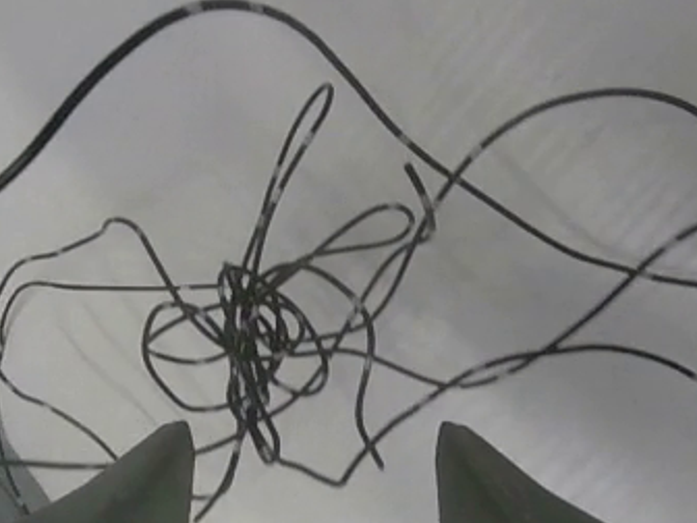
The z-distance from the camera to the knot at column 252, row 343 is 0.234 meters.
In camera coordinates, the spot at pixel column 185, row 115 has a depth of 0.243 meters.
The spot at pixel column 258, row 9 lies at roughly 0.231 meters from the camera.
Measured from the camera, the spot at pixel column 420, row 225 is 0.211 meters away.
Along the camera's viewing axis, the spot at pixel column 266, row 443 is 0.233 meters out.
